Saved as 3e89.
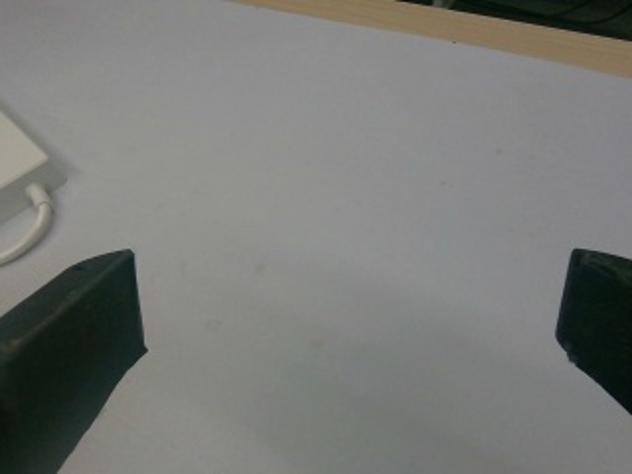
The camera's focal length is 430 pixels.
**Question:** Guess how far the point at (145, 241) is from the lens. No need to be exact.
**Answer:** About 27 cm

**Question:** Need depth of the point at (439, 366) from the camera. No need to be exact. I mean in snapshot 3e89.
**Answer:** About 22 cm

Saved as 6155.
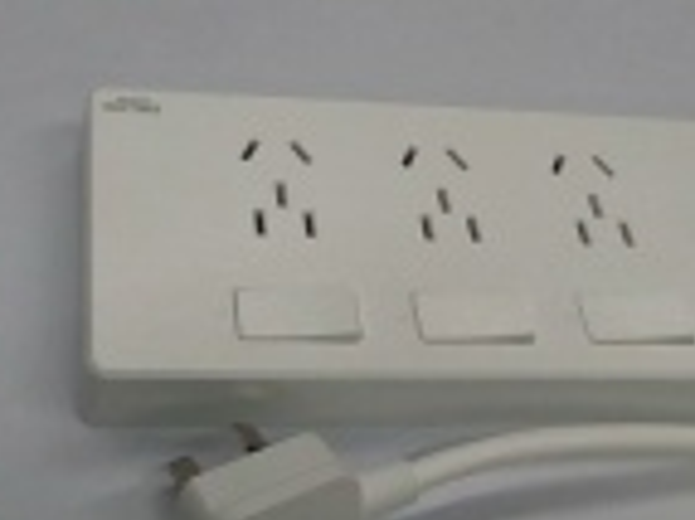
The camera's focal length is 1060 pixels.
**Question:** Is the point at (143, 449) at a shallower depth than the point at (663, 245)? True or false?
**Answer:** True

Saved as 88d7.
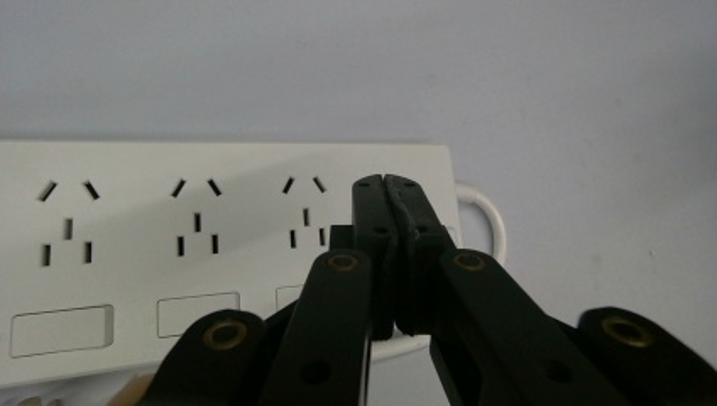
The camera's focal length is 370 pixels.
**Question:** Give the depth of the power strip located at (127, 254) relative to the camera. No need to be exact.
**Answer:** About 14 cm

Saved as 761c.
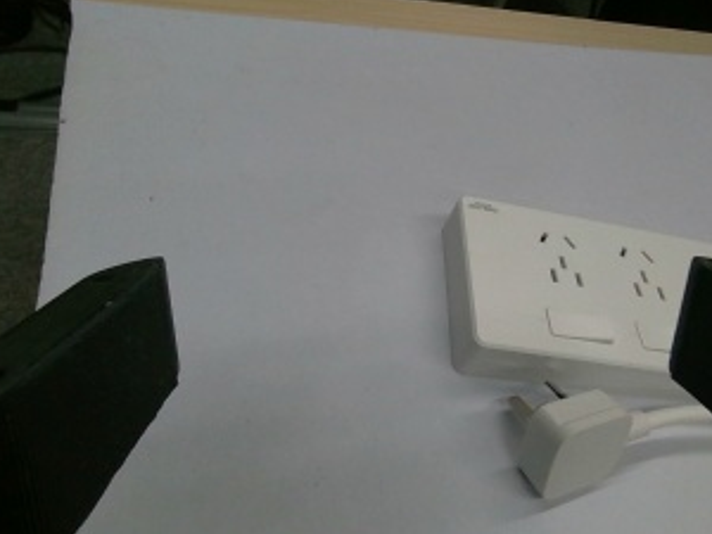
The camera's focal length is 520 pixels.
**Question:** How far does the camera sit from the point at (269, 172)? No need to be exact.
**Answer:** About 27 cm

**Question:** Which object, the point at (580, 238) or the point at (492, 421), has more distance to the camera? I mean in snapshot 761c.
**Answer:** The point at (580, 238)

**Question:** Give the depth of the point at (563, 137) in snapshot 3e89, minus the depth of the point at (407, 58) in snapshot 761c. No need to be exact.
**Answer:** -6 cm

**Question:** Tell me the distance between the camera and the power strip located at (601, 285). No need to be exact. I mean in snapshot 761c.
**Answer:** About 23 cm

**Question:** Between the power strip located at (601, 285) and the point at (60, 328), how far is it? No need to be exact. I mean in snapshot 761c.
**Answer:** About 23 cm

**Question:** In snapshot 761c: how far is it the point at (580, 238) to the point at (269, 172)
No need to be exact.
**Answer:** About 16 cm

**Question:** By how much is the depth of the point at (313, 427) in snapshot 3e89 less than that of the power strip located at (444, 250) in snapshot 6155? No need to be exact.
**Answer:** 7 cm

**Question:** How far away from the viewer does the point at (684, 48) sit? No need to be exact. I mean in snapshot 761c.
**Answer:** About 54 cm

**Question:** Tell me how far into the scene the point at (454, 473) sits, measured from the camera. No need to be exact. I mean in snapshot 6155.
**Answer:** About 24 cm

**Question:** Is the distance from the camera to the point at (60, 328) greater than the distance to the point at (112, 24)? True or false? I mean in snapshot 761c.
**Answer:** False

